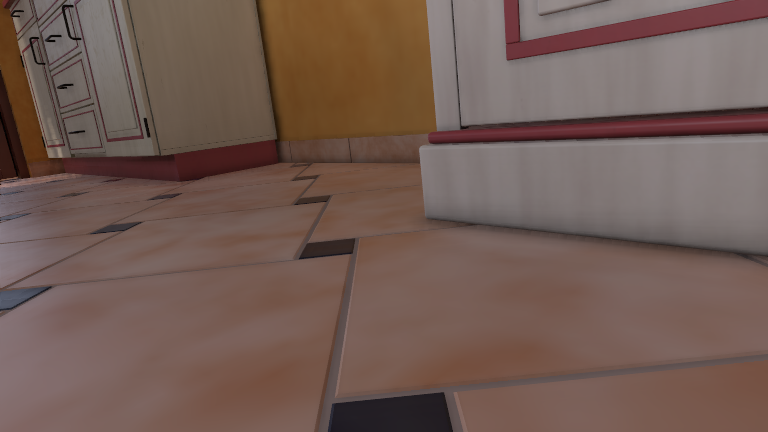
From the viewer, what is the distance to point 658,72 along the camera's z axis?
445mm

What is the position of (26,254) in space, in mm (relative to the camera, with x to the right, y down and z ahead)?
(-555, 60, 734)

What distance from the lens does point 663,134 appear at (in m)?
0.45

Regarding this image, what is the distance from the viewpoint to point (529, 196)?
549mm

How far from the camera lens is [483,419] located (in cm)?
24.3

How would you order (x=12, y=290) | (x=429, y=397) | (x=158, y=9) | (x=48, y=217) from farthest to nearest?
(x=158, y=9), (x=48, y=217), (x=12, y=290), (x=429, y=397)

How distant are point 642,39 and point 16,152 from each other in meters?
3.02

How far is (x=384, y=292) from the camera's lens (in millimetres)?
424

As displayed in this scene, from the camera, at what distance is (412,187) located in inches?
37.24

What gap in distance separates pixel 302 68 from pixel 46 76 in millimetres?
1395

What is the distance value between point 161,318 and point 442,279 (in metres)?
0.26

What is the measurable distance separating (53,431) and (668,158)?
51.7 cm

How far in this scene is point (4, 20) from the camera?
7.894ft

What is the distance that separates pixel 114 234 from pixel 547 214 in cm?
70.6

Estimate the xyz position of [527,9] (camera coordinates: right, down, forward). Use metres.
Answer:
(0.157, -0.226, 0.517)

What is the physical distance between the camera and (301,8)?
1.52 metres

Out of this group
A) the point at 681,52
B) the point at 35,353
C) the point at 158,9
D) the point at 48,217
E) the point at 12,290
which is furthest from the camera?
the point at 158,9

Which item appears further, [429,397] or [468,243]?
[468,243]

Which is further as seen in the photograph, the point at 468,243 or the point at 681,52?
the point at 468,243

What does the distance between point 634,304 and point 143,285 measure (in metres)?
0.48

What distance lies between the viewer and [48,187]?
1.85 metres

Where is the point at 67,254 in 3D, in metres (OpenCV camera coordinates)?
(-0.471, 0.057, 0.704)

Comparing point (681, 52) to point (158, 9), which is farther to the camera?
point (158, 9)
